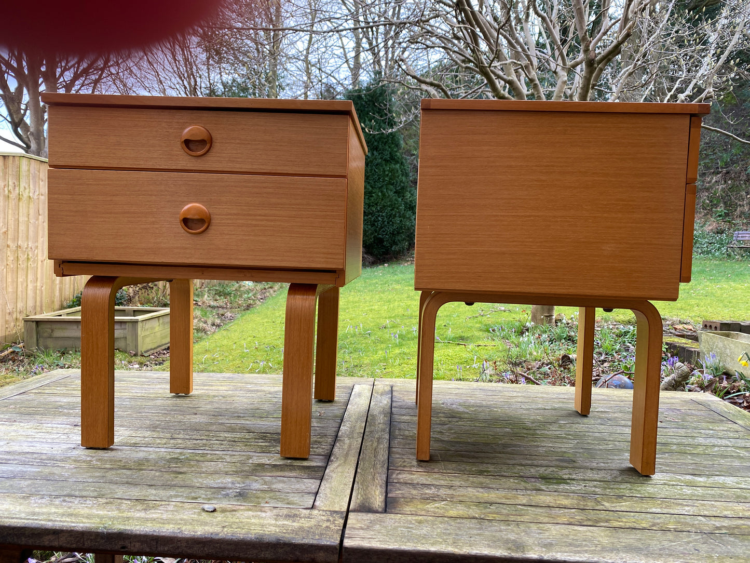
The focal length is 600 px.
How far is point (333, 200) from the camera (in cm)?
85.5
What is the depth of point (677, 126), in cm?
82.5
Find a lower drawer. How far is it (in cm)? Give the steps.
Pixel: (228, 234)
Endpoints: (50, 214), (343, 223)
Apparent size = √((343 − 50)² + (223 − 214)²) = 293 px
Real size ≈ 42.3 cm
Depth = focal length × real size / apparent size = 600 × 42.3 / 293 = 86.6 cm
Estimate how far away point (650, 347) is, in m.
0.851
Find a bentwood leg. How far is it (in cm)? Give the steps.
Pixel: (99, 360)
Endpoints: (94, 446), (104, 277)
Apparent size = √((104 − 94)² + (446 − 277)²) = 169 px
Real size ≈ 24.9 cm
Depth = focal length × real size / apparent size = 600 × 24.9 / 169 = 88.4 cm
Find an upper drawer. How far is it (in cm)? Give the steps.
Pixel: (224, 130)
Endpoints: (51, 136), (345, 146)
Apparent size = √((345 − 51)² + (146 − 136)²) = 294 px
Real size ≈ 42.4 cm
Depth = focal length × real size / apparent size = 600 × 42.4 / 294 = 86.5 cm
